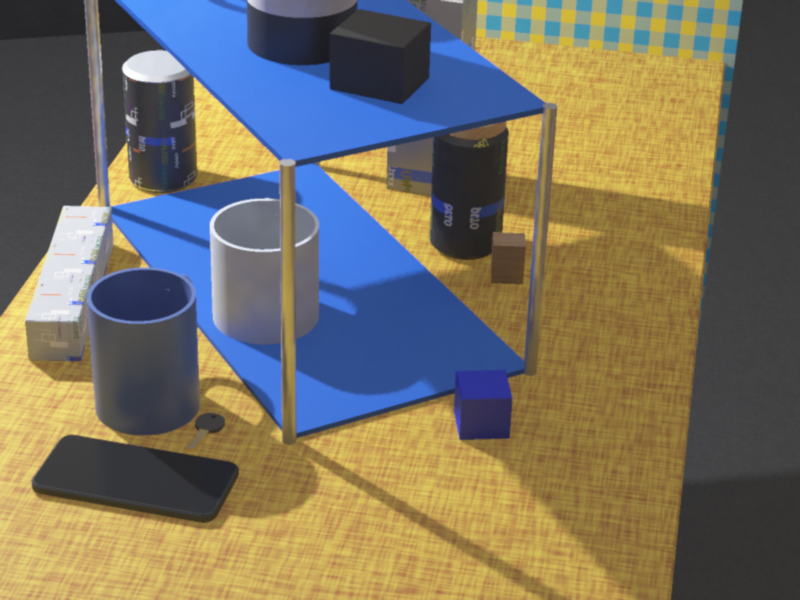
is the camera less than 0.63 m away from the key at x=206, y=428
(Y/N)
N.

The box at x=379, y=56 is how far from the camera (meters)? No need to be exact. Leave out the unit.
1.4

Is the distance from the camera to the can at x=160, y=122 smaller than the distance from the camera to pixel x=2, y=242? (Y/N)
Y.

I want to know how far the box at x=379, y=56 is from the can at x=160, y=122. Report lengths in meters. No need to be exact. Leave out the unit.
0.4

